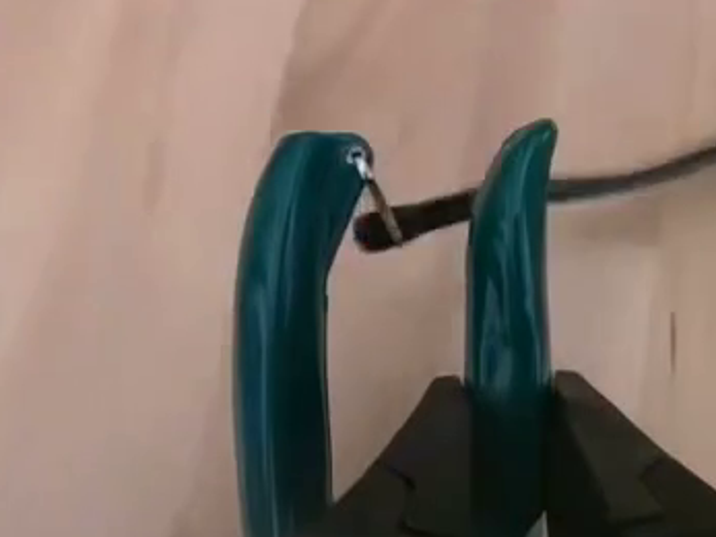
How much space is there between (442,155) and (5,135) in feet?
0.334

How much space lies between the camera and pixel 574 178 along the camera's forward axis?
145 mm

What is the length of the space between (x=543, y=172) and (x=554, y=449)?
0.140 ft

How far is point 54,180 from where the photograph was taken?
161mm

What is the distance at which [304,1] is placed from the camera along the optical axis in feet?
0.536

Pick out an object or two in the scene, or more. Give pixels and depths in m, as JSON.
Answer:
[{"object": "pruning shears", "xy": [397, 331], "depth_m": 0.144}]

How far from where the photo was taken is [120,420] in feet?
0.484

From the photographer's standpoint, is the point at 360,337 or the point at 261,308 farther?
the point at 360,337

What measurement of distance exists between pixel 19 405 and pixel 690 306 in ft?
0.478

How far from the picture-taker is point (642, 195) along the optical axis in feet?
0.470

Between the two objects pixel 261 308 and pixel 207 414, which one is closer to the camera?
pixel 261 308

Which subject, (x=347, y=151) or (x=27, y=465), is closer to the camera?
(x=347, y=151)

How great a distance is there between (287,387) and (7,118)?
111 mm

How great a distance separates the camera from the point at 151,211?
15.7 cm

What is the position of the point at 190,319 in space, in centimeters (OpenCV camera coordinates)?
(-3.6, 1.1, 15.0)

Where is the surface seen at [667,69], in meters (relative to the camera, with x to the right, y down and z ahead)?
(0.072, -0.046, 0.149)

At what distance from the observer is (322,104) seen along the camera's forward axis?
0.157 meters

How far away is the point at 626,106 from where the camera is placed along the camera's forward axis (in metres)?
0.148
